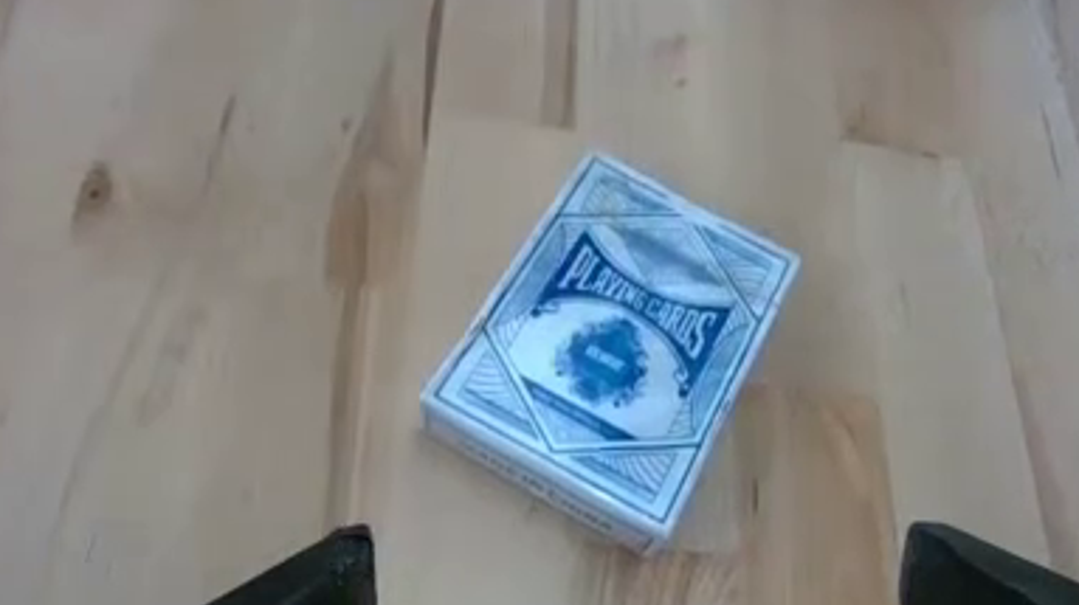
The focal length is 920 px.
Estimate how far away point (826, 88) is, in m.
0.304
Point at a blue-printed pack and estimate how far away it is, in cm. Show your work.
Pixel: (584, 384)
Edge pixels: (498, 288), (727, 409)
Size in the image = √((727 − 498)² + (409 − 288)²) = 259 px
True size ≈ 6.4 cm
Depth = focal length × true size / size in the image = 920 × 6.4 / 259 = 22.7 cm
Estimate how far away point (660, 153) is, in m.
0.279
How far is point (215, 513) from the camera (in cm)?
20.8
